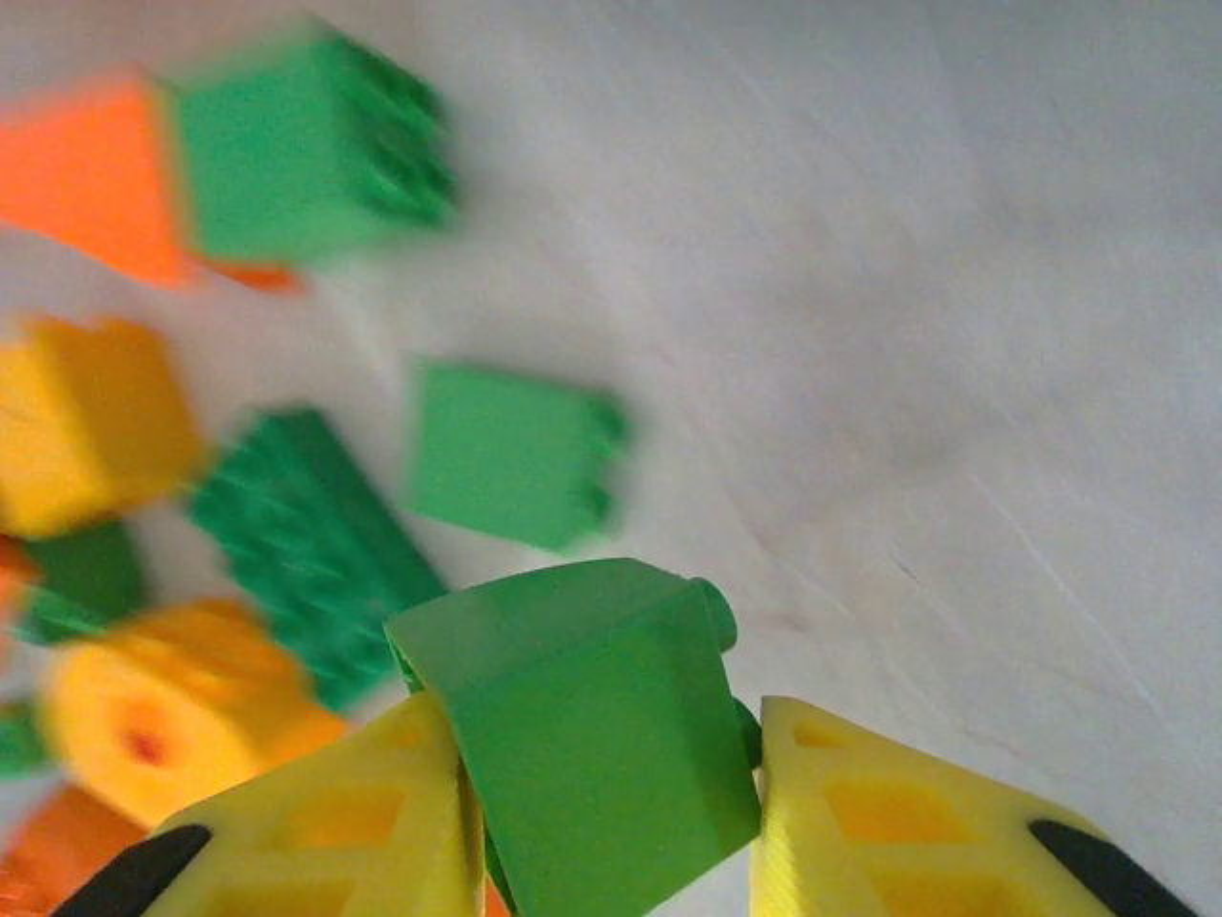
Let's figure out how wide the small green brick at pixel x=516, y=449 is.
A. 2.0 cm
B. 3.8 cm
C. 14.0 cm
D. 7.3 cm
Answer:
B. 3.8 cm
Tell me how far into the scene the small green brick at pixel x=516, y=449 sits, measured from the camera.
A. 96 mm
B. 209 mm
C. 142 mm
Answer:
C. 142 mm
